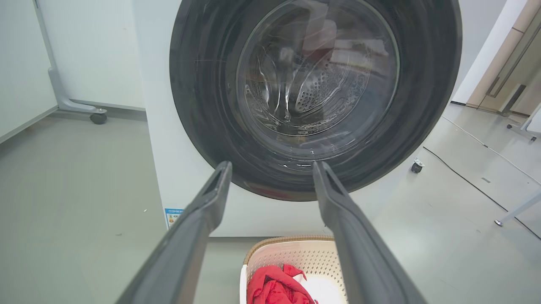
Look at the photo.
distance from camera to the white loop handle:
Not in this picture.
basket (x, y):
<295, 258>
